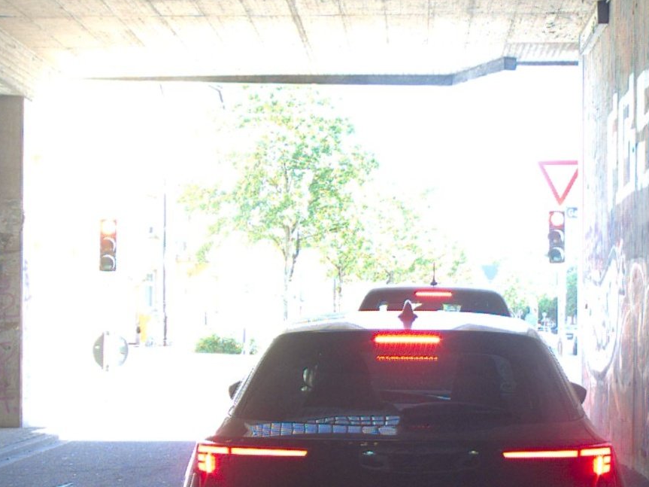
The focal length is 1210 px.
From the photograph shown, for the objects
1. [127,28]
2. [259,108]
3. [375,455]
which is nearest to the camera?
[375,455]

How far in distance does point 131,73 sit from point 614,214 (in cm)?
747

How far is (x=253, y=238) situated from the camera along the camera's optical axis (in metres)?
61.7

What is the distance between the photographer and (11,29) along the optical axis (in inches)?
593

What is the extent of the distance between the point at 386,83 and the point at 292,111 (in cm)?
3791

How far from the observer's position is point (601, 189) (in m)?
14.1

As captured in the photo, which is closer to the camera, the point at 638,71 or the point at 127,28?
the point at 638,71

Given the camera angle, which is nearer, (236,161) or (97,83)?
(97,83)

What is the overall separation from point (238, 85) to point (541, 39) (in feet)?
15.5

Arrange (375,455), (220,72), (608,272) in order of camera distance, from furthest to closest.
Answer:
1. (220,72)
2. (608,272)
3. (375,455)

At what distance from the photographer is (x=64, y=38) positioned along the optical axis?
15535 millimetres

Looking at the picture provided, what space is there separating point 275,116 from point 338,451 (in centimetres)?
5216

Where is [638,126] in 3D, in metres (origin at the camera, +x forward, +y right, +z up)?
(11.74, 3.08, 1.11)

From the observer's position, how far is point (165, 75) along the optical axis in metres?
17.8

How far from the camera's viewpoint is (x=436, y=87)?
58.3 ft

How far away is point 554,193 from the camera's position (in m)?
19.5

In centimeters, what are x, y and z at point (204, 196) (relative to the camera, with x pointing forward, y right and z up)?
(5731, -547, 206)

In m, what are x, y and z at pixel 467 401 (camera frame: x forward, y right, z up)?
(4.37, 0.52, -0.55)

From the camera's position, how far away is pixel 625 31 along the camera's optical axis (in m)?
12.7

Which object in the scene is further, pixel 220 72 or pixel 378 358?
pixel 220 72

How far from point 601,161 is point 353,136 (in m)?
42.1

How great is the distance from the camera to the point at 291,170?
5497cm

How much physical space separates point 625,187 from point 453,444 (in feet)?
29.1
